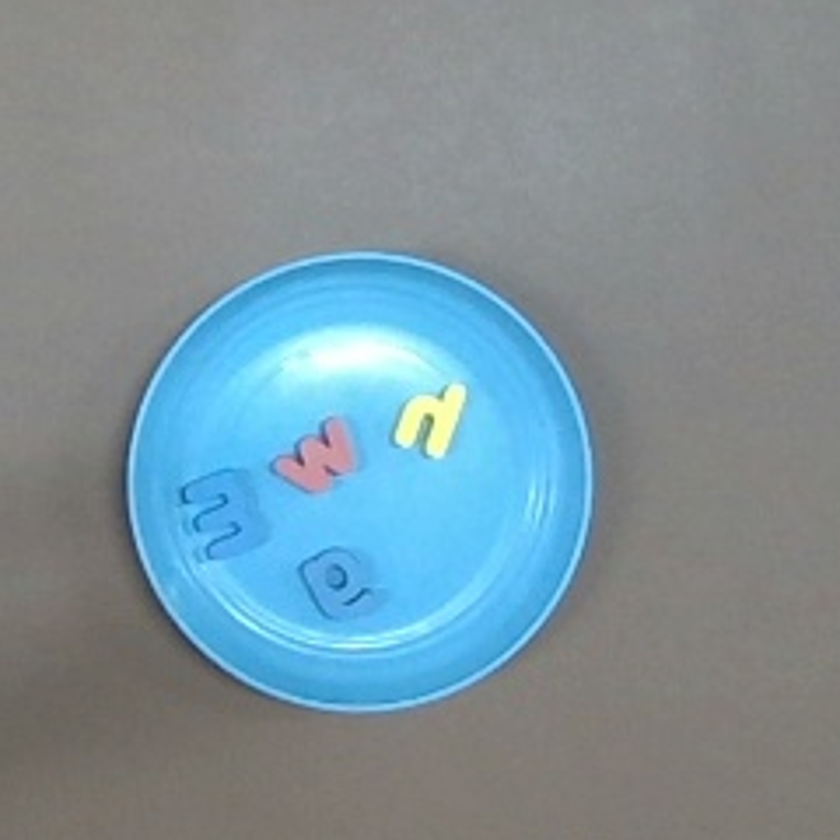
The blue plate — depth? [mm] 594
Measure the width of the blue plate from the image. [mm] 198
